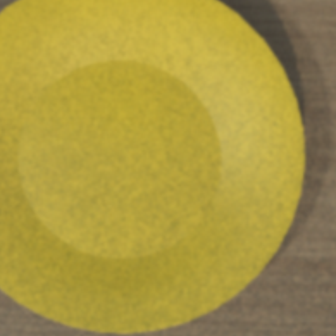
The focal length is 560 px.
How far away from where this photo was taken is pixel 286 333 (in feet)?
1.40

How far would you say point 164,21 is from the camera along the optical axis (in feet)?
1.17

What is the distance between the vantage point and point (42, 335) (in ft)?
1.38

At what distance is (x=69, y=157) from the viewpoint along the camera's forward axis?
384 millimetres

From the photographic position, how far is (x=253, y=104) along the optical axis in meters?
0.37

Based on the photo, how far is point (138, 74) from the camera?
0.37m

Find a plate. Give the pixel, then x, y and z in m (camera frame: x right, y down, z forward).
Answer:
(119, 152), at (-0.034, -0.010, 0.384)

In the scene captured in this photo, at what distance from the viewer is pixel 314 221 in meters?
0.41
